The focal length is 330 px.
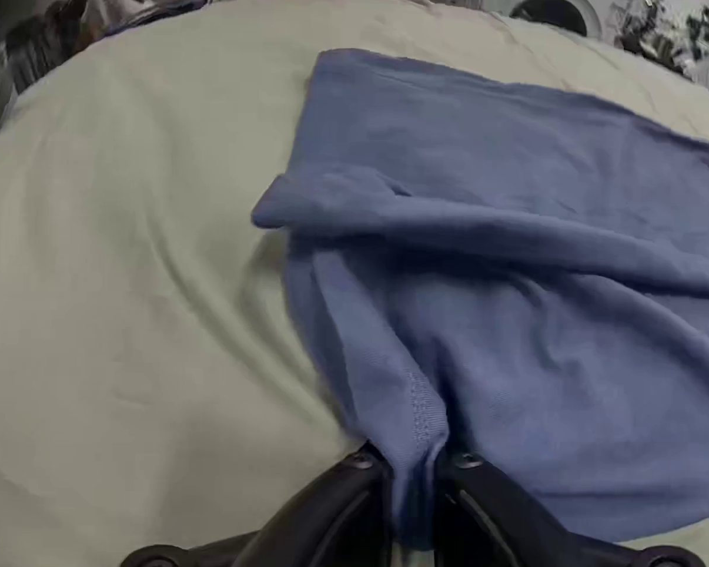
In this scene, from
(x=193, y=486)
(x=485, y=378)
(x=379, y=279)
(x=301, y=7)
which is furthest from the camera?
(x=301, y=7)

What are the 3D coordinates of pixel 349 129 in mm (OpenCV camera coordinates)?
(-6, -100, 205)

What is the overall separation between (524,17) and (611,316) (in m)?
1.426

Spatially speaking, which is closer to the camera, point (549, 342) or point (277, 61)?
point (549, 342)

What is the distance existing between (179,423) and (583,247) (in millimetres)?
194

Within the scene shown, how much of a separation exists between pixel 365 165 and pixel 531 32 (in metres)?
0.549

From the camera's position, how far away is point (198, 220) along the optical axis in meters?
0.140

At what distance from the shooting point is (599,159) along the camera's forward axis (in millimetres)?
209

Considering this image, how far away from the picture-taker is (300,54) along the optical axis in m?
0.270

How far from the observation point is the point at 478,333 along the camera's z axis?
0.451 feet

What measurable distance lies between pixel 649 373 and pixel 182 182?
264 millimetres

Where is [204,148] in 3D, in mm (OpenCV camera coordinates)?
(-88, -76, 173)

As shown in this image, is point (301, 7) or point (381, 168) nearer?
point (381, 168)

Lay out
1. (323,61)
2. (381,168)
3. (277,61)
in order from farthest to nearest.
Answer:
(277,61) > (323,61) > (381,168)

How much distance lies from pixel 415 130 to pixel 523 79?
158mm

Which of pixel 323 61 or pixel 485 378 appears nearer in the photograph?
pixel 485 378

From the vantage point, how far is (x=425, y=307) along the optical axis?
145 mm

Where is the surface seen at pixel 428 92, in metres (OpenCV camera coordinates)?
(0.047, -0.133, 0.204)

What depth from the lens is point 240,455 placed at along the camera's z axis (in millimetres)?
92

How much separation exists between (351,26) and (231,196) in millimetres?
355

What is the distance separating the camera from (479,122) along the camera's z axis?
217 millimetres

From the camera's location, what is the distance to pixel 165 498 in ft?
0.273

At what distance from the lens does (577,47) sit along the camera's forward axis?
413 mm
